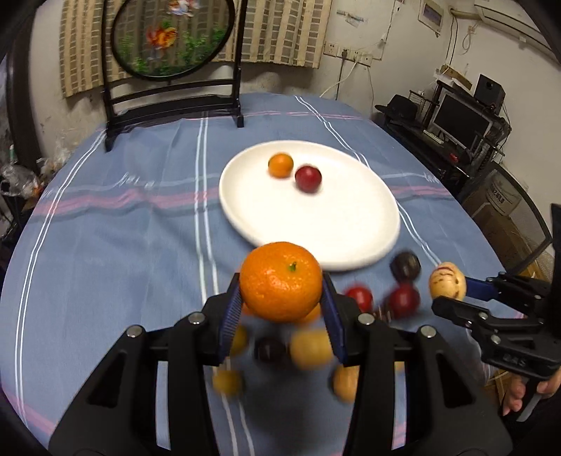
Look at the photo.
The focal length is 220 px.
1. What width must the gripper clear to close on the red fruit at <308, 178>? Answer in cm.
3.9 centimetres
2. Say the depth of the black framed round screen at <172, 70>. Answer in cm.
36.8 centimetres
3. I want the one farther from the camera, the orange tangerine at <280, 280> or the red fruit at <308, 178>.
the red fruit
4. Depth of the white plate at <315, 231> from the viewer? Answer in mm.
272 millimetres
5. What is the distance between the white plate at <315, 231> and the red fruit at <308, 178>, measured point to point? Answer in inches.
3.1 inches
